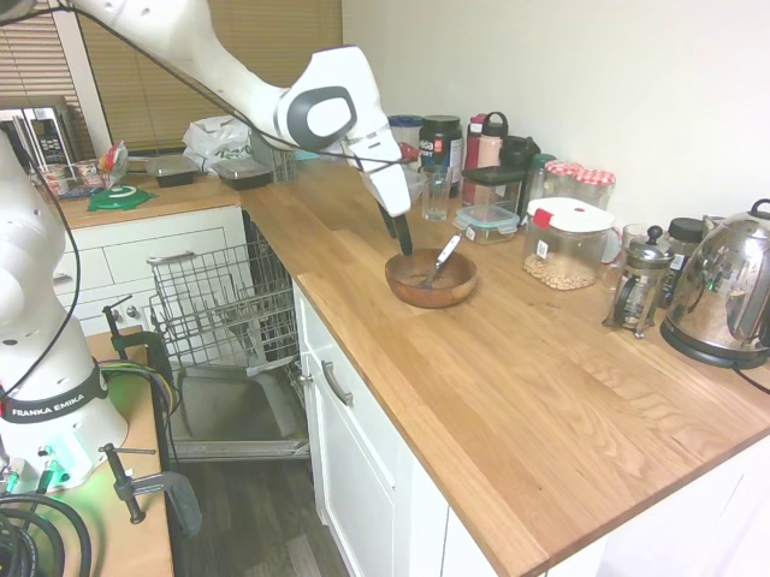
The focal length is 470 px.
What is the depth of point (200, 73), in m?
0.662
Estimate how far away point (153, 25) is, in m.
0.539
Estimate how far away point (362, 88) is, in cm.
70.8
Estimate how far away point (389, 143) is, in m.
0.731
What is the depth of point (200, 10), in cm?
56.3
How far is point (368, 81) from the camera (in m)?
0.713
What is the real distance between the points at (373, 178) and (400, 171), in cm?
4.3
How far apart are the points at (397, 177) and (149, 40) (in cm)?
36.6
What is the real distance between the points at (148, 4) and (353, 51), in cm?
27.9
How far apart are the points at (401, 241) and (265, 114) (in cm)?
30.2
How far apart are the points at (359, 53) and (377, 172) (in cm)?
17.6
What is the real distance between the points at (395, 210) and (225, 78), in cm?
32.0
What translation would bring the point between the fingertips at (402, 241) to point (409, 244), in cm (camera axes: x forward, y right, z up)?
-4.8, 1.1, -1.1
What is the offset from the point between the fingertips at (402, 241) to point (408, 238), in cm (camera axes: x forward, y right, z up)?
-5.6, 0.9, -0.1
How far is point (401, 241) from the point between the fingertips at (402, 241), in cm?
5.8
